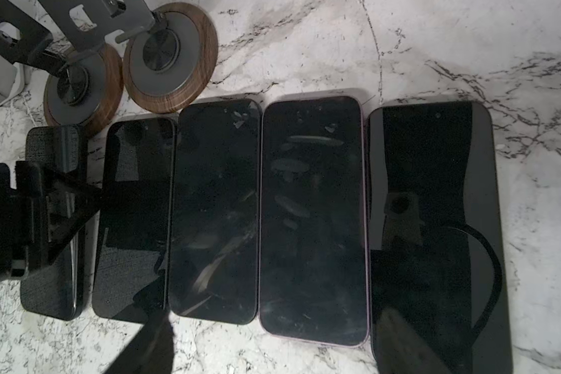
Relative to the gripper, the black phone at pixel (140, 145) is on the left.
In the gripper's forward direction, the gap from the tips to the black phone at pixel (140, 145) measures 7.3 inches.
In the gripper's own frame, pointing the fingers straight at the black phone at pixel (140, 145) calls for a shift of 4.1 inches left and 1.7 inches down.
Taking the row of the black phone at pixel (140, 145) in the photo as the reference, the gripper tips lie below it.
